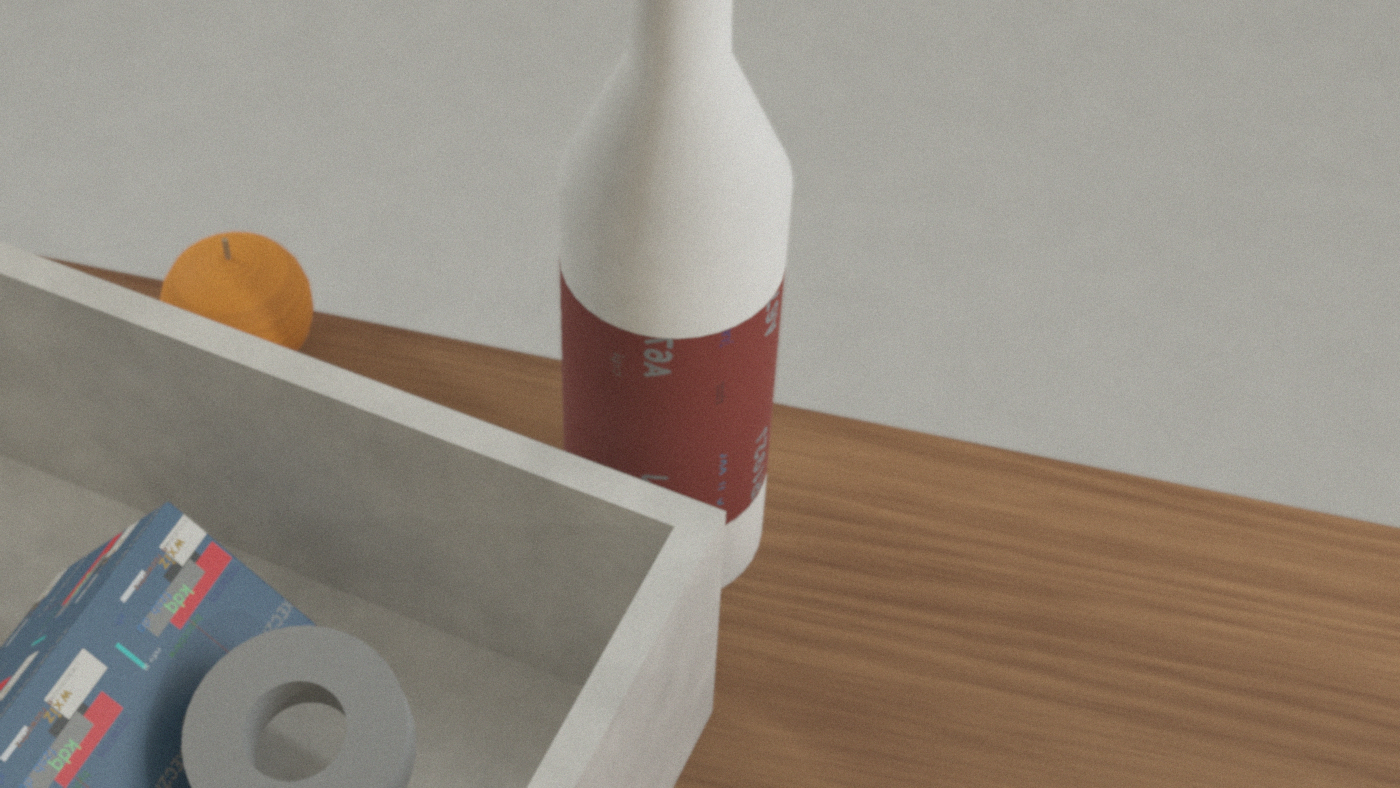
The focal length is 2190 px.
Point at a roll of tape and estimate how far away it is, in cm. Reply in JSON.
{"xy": [288, 681], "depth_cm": 67.3}
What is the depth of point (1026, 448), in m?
2.086
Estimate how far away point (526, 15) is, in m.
2.468
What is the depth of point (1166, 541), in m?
0.852
